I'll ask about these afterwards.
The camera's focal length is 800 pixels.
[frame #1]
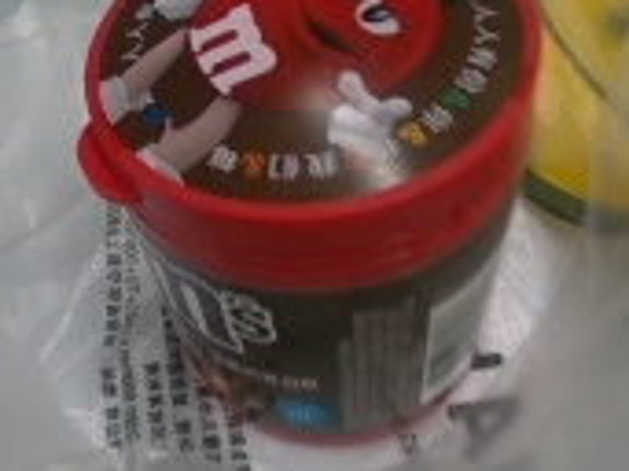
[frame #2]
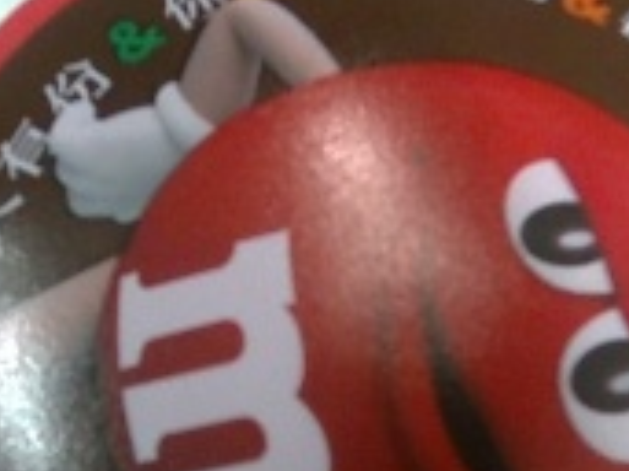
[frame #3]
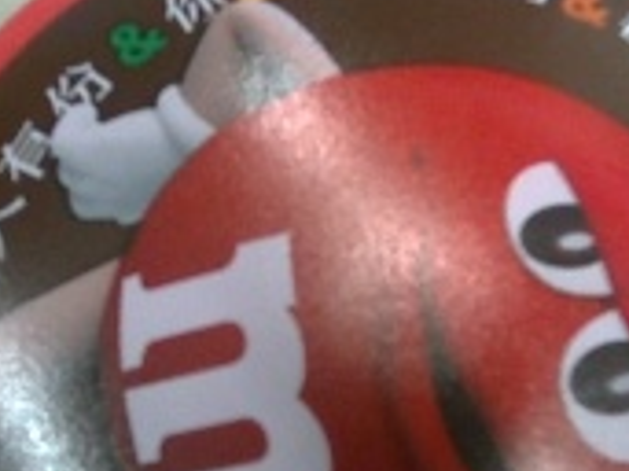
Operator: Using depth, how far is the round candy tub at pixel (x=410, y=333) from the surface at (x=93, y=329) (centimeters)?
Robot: 1.6
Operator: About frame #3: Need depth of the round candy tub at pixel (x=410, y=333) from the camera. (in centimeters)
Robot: 3.9
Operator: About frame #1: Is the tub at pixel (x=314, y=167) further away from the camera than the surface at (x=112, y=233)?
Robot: No
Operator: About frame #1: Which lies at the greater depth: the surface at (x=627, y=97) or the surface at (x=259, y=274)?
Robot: surface at (x=627, y=97)
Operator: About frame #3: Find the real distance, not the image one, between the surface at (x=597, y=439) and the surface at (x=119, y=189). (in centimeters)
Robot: 2.7
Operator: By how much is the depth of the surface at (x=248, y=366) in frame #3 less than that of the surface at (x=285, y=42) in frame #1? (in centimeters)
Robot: 7.3
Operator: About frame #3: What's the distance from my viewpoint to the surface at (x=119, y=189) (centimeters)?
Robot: 4.1
